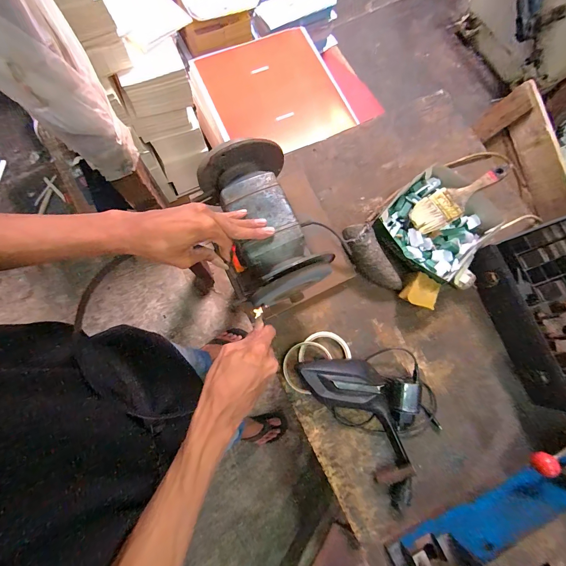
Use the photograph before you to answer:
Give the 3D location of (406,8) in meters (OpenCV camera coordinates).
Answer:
(0.708, -1.570, 1.725)

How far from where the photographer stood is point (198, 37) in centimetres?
122.5

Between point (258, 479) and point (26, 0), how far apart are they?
1.40 metres

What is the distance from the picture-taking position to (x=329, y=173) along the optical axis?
610 millimetres

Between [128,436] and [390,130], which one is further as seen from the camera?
[390,130]

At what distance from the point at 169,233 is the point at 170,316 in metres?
1.09

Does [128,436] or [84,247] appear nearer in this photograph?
[84,247]

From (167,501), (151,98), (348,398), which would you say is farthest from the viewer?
(151,98)

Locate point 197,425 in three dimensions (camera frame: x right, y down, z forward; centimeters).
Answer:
(-9.1, 15.1, 32.1)

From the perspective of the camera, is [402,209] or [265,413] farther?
[265,413]

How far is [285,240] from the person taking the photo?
0.41 metres

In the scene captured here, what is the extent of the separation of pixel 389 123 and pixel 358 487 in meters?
0.69

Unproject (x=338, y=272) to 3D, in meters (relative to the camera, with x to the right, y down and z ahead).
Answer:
(0.102, -0.019, 0.551)

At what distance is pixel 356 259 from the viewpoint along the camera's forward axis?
0.54 metres

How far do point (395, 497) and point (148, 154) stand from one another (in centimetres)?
116.3

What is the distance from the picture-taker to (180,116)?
0.94 metres

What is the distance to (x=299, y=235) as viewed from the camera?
41.2 centimetres

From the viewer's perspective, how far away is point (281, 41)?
1.18 metres

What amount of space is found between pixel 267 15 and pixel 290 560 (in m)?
2.12

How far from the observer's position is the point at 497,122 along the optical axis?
0.91 m

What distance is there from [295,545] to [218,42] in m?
1.98

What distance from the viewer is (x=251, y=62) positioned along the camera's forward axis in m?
1.18

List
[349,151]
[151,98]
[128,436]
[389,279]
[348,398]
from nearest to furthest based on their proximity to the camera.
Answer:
[128,436] → [348,398] → [389,279] → [349,151] → [151,98]
